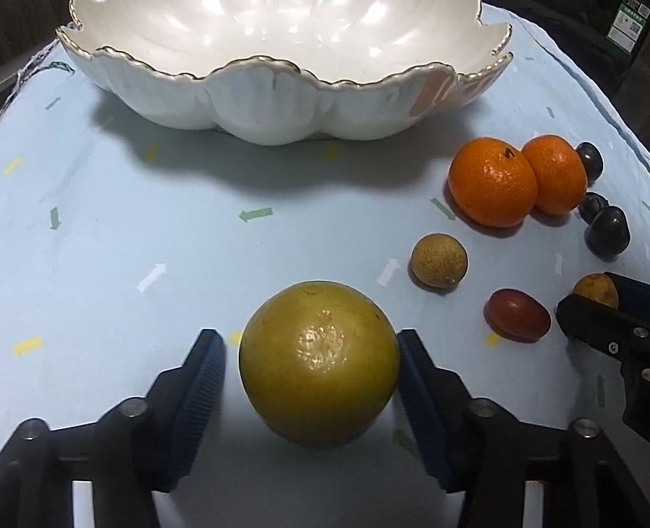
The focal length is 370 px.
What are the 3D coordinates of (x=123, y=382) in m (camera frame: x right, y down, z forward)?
(-0.071, 0.043, 0.113)

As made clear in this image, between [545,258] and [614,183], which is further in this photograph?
[614,183]

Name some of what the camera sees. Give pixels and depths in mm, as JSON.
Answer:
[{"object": "blue cloth", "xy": [102, 255], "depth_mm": 139}, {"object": "white scalloped bowl", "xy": [288, 14], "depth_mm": 268}, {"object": "large yellow-green fruit", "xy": [319, 363], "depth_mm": 89}]

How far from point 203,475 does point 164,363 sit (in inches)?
1.67

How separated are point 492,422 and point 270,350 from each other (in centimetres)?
5.7

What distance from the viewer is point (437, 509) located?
0.102m

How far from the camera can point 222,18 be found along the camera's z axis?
0.251 metres

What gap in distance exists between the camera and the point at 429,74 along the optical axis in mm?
117

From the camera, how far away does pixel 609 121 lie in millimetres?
261

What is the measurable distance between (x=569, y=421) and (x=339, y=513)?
3.98 inches

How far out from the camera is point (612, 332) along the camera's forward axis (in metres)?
0.111

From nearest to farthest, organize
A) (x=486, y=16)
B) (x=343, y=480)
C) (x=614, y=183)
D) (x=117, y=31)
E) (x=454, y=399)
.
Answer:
(x=454, y=399)
(x=343, y=480)
(x=117, y=31)
(x=614, y=183)
(x=486, y=16)

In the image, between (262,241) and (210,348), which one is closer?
(210,348)

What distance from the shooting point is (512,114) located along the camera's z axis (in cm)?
23.6

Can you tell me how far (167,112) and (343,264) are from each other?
3.90 inches

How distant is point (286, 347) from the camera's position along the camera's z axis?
91 millimetres

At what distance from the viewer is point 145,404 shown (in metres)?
0.076

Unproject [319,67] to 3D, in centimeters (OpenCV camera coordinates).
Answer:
(-0.3, -13.4, 22.7)
